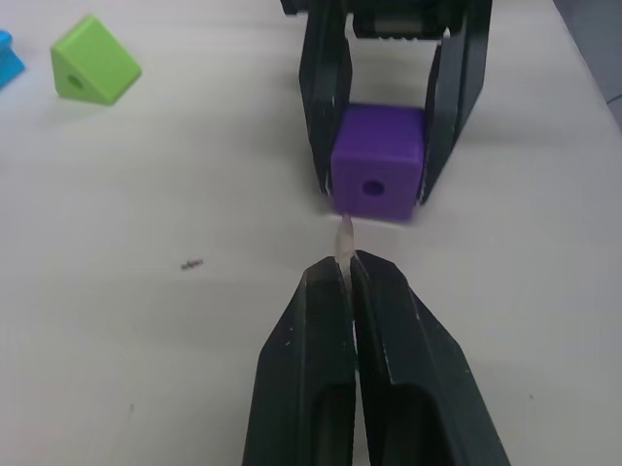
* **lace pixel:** No lace in view.
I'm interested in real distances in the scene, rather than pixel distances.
* **Euclidean point 469,17–point 349,150:** 2 inches.
* **camera proximity point 349,204 vs point 19,54:** Point 349,204.
* **can see the purple cube:** Yes.
